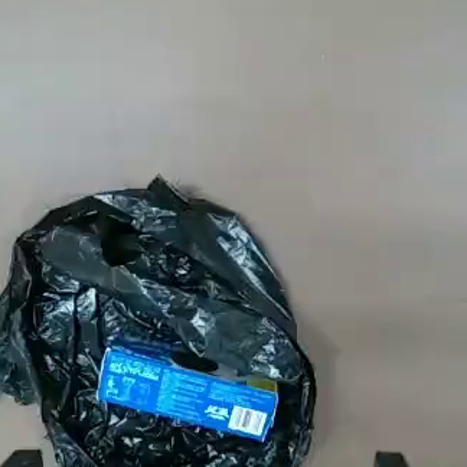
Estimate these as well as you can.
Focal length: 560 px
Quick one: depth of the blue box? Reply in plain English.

The camera sees the blue box at a depth of 55.7 centimetres.

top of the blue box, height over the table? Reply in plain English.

The top of the blue box is 6.4 centimetres above the table.

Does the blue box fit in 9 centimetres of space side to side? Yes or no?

Yes.

